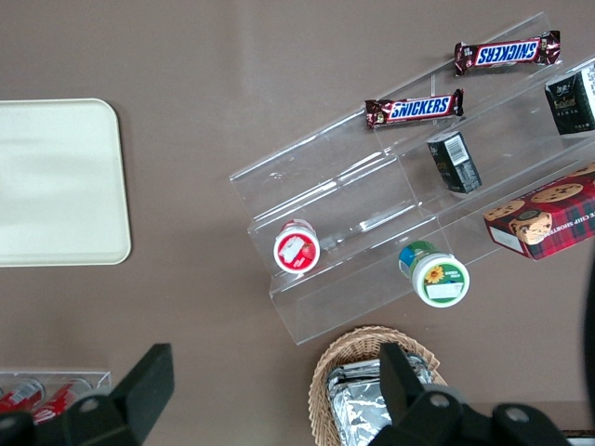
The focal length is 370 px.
camera depth of point (351, 39):
53.5 cm
camera depth of point (83, 292):
60.8 cm
camera depth of point (372, 258):
57.2 cm
camera depth of point (222, 274):
60.0 cm
camera depth of point (261, 187):
56.9 cm
camera depth of point (487, 328):
61.2 cm
range to point (213, 19):
53.1 cm
